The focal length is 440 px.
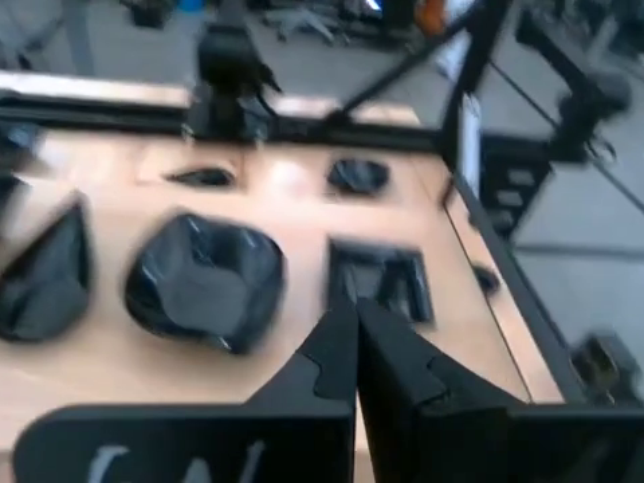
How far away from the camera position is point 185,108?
2.282 feet

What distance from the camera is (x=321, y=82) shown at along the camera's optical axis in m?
2.999

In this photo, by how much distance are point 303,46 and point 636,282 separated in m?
2.813

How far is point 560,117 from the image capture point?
787mm

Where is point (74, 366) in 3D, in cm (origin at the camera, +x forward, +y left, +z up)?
(20.6, 12.0, -6.1)

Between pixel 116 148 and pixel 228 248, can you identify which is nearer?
pixel 228 248

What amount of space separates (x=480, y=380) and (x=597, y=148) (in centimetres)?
89.2

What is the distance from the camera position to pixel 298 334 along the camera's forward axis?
0.241 meters

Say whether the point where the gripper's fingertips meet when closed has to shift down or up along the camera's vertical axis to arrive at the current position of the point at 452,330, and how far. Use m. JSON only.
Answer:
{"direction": "down", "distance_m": 0.033}

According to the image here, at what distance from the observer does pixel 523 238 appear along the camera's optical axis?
6.887 feet

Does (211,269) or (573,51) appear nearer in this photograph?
(211,269)

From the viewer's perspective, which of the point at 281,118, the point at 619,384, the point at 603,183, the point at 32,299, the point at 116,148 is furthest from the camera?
the point at 603,183

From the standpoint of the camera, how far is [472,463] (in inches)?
1.71

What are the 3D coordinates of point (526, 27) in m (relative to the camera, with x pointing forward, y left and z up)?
(0.883, -0.415, 0.434)

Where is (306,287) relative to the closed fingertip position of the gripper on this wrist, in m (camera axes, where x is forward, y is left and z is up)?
(0.154, 0.018, -0.008)

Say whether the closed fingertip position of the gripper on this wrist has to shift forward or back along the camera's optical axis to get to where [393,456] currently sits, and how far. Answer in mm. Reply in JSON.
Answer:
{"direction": "back", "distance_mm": 39}

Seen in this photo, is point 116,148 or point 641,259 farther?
point 641,259

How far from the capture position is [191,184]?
1.834ft

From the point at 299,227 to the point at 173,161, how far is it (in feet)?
1.243

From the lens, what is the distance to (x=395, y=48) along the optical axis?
375.9 centimetres

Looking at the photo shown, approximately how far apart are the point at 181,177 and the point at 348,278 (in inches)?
15.05

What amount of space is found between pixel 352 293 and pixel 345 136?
49.0 cm

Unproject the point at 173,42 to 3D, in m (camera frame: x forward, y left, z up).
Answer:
(2.953, 1.014, 1.360)

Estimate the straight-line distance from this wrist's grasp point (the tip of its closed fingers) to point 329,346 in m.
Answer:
0.034

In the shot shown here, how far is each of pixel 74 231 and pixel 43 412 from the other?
0.329ft

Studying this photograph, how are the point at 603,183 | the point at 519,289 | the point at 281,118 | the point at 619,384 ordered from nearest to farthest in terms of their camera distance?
the point at 619,384 < the point at 519,289 < the point at 281,118 < the point at 603,183

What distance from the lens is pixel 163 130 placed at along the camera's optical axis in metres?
0.654
